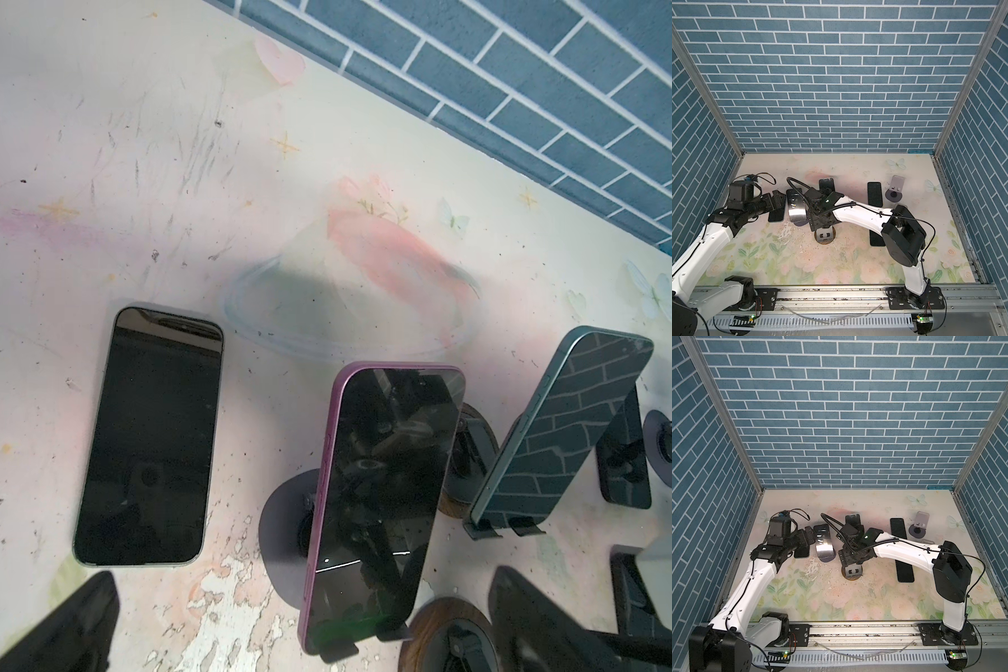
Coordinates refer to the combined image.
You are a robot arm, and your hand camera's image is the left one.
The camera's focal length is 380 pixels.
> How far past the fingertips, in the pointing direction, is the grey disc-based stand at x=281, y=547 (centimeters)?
11.7 centimeters
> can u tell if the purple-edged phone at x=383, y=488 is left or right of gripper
right
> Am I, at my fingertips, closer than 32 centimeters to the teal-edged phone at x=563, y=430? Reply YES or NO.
YES
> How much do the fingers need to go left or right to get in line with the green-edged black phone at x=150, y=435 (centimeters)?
left: 9.2 centimeters
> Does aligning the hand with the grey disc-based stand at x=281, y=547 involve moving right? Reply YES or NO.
NO
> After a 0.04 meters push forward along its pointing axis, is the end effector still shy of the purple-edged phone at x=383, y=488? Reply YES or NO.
YES
